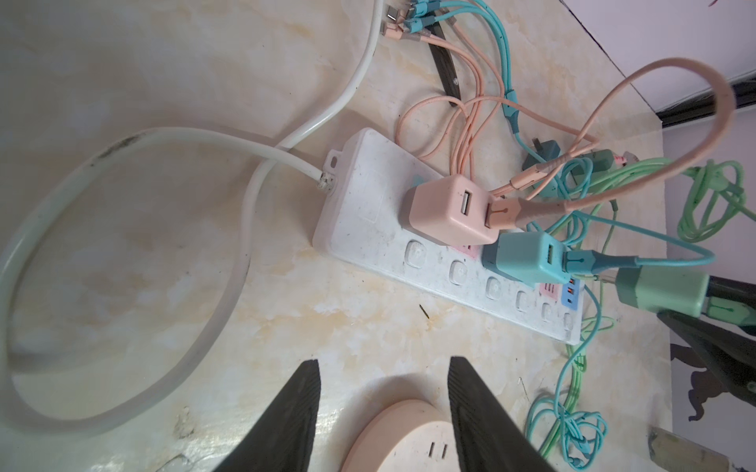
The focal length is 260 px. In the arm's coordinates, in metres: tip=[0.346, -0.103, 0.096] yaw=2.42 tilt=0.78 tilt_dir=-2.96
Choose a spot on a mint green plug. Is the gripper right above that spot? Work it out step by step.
Mint green plug: pixel (662, 294)
Spot straight below the gripper: (311, 325)
Gap right in the picture ≈ 0.220 m
Gap up in the picture ≈ 0.015 m
Picture right, in the arm's axes = (cos(yaw), sin(yaw)) = (cos(2.42), sin(2.42)) = (-0.751, 0.661)
Picture up, in the arm's axes = (-sin(yaw), cos(yaw)) = (-0.661, -0.751)
Move = gap right × picture right + gap up × picture up = 0.220 × (-0.751, 0.661) + 0.015 × (-0.661, -0.751) = (-0.175, 0.134) m
Target = tip + move = (0.346, -0.103) + (-0.175, 0.134) = (0.171, 0.031) m
Length of the move = √((-0.175)² + 0.134²) = 0.220 m
Lined up (within 0.02 m)? 0.220 ≥ 0.02, so no
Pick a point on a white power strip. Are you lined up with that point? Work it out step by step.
White power strip: pixel (364, 212)
Spot straight below the gripper: (311, 325)
Gap right in the picture ≈ 0.019 m
Gap up in the picture ≈ 0.065 m
Picture right, in the arm's axes = (cos(yaw), sin(yaw)) = (cos(2.42), sin(2.42)) = (-0.751, 0.661)
Picture up, in the arm's axes = (-sin(yaw), cos(yaw)) = (-0.661, -0.751)
Move = gap right × picture right + gap up × picture up = 0.019 × (-0.751, 0.661) + 0.065 × (-0.661, -0.751) = (-0.057, -0.036) m
Target = tip + move = (0.346, -0.103) + (-0.057, -0.036) = (0.289, -0.139) m
Length of the move = √((-0.057)² + (-0.036)²) = 0.067 m
Lined up (within 0.02 m)? 0.067 ≥ 0.02, so no
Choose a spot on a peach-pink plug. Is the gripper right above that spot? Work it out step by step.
Peach-pink plug: pixel (445, 212)
Spot straight below the gripper: (311, 325)
Gap right in the picture ≈ 0.044 m
Gap up in the picture ≈ 0.061 m
Picture right, in the arm's axes = (cos(yaw), sin(yaw)) = (cos(2.42), sin(2.42)) = (-0.751, 0.661)
Picture up, in the arm's axes = (-sin(yaw), cos(yaw)) = (-0.661, -0.751)
Move = gap right × picture right + gap up × picture up = 0.044 × (-0.751, 0.661) + 0.061 × (-0.661, -0.751) = (-0.073, -0.017) m
Target = tip + move = (0.346, -0.103) + (-0.073, -0.017) = (0.273, -0.120) m
Length of the move = √((-0.073)² + (-0.017)²) = 0.075 m
Lined up (within 0.02 m)? 0.075 ≥ 0.02, so no
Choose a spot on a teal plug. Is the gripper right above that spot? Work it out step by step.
Teal plug: pixel (523, 257)
Spot straight below the gripper: (311, 325)
Gap right in the picture ≈ 0.125 m
Gap up in the picture ≈ 0.039 m
Picture right, in the arm's axes = (cos(yaw), sin(yaw)) = (cos(2.42), sin(2.42)) = (-0.751, 0.661)
Picture up, in the arm's axes = (-sin(yaw), cos(yaw)) = (-0.661, -0.751)
Move = gap right × picture right + gap up × picture up = 0.125 × (-0.751, 0.661) + 0.039 × (-0.661, -0.751) = (-0.120, 0.053) m
Target = tip + move = (0.346, -0.103) + (-0.120, 0.053) = (0.226, -0.050) m
Length of the move = √((-0.120)² + 0.053²) = 0.131 m
Lined up (within 0.02 m)? 0.131 ≥ 0.02, so no
